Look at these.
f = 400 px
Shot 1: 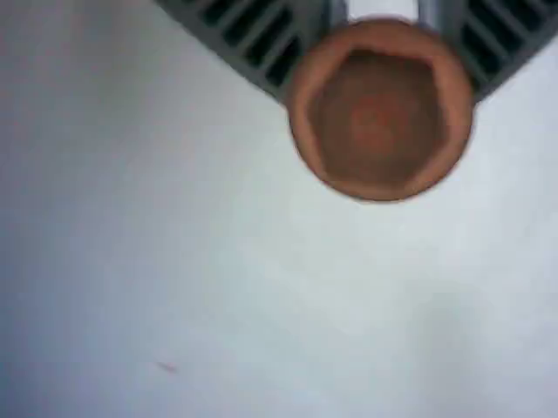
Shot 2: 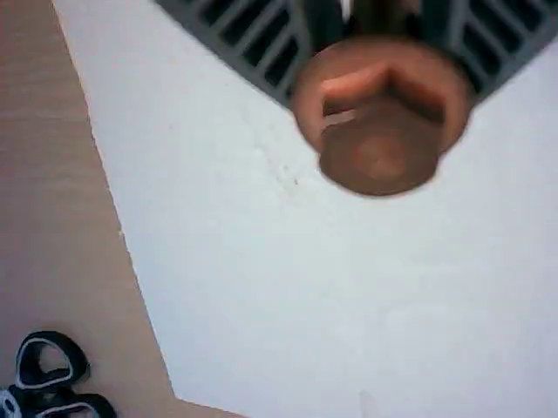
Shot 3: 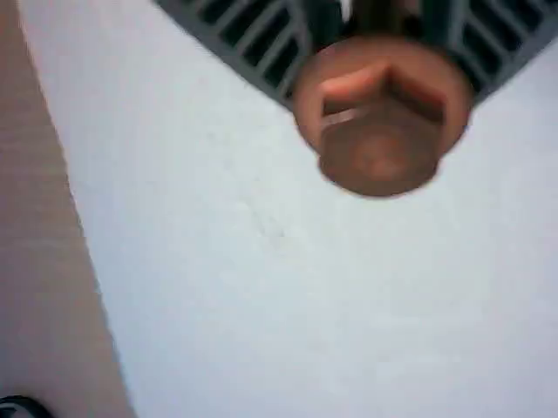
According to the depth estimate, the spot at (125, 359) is 0.204 metres from the camera.
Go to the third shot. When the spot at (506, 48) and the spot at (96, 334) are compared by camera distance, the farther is the spot at (96, 334).
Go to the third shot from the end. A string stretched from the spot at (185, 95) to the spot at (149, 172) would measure 0.043 metres.
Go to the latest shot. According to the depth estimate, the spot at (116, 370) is 0.204 metres from the camera.
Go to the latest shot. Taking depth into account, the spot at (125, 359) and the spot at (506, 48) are 0.208 metres apart.
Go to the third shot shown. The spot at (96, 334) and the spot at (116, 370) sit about 0.021 metres from each other.
